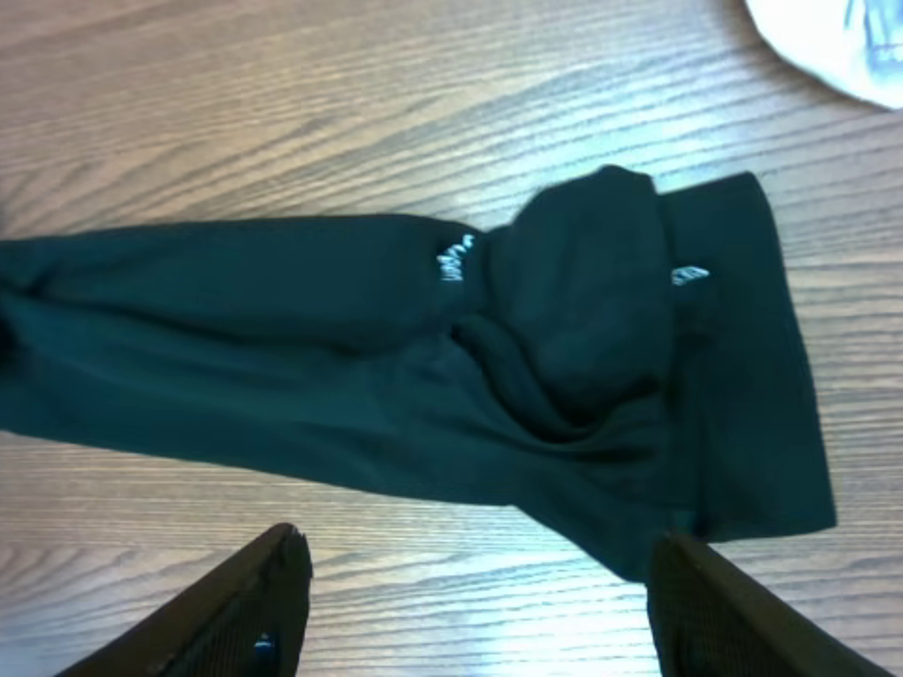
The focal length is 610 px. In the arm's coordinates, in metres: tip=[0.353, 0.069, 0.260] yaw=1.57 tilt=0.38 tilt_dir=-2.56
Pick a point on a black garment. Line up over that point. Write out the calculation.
Black garment: pixel (546, 365)
Spot straight below the gripper: (574, 351)
Offset right in the image ≈ -0.015 m
Offset up in the image ≈ -0.008 m
Image right, in the arm's axes = (cos(yaw), sin(yaw)) = (cos(1.57), sin(1.57)) = (0.001, 1.000)
Image up, in the arm's axes = (-sin(yaw), cos(yaw)) = (-1.000, 0.001)
Move = offset right · image right + offset up · image up = -0.015 · (0.001, 1.000) + (-0.008) · (-1.000, 0.001) = (0.008, -0.015) m
Target = tip + move = (0.353, 0.069) + (0.008, -0.015) = (0.361, 0.054) m
Distance to move = √(0.008² + (-0.015)²) = 0.017 m
Already lined up (within 0.02 m)? 0.017 < 0.02, so yes
